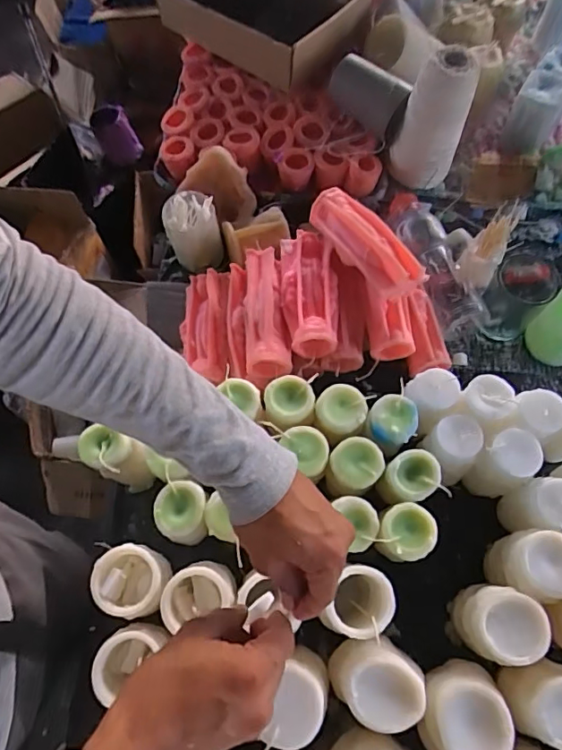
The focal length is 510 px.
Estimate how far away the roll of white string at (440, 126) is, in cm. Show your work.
Edge pixels: (462, 47), (407, 187)
Physical span ≈ 20.0 cm
Span in pixels = sqrt((462 - 407)^2 + (187 - 47)^2) = 150 px
Depth = focal length * physical span / span in pixels = 510 * 20.0 / 150 = 68.0 cm
